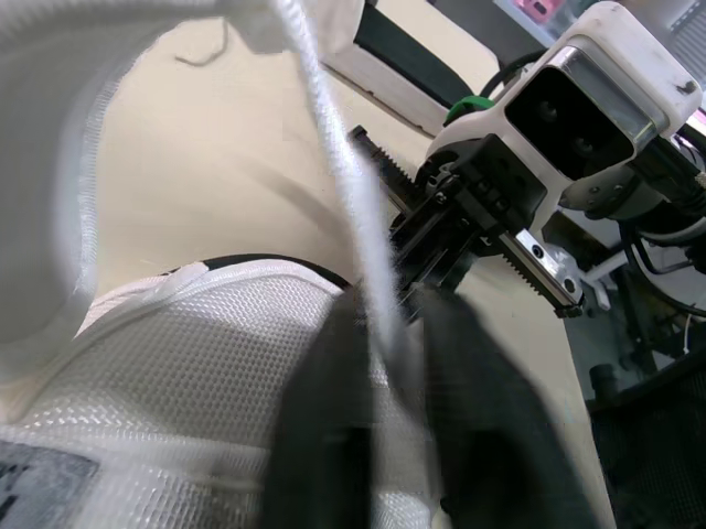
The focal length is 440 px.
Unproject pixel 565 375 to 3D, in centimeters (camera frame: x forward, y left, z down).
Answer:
(25.9, -12.7, 6.8)

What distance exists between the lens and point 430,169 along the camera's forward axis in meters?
0.189

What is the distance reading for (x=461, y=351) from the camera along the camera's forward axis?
0.227 feet

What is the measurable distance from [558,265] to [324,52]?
0.219 m

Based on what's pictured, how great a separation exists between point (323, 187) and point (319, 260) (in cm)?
5.1

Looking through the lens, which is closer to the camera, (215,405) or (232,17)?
(232,17)

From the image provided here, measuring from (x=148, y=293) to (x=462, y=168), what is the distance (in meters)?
0.115

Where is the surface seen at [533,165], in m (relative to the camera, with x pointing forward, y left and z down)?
(0.166, -0.069, -0.037)

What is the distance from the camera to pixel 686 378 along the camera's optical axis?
0.480 m

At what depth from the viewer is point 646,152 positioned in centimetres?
14.5

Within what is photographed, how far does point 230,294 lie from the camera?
4.61 inches

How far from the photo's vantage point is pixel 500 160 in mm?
165

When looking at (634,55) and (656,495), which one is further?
(656,495)

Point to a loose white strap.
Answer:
(350, 204)

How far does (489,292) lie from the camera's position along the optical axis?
0.264 metres

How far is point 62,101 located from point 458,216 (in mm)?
136

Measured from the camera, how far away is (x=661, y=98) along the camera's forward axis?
13.4 cm

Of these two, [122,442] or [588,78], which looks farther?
[588,78]
